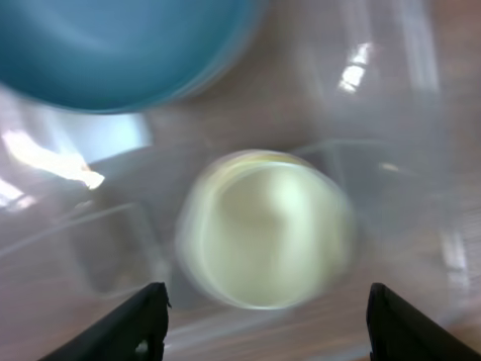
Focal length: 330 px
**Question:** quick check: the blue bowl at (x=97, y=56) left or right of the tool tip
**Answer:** The blue bowl at (x=97, y=56)? left.

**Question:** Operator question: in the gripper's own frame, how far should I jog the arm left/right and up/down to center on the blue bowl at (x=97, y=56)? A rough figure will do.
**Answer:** Move 5 in to the left and 2 in up.

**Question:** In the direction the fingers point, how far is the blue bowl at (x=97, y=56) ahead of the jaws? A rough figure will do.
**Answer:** About 7 in, forward only.

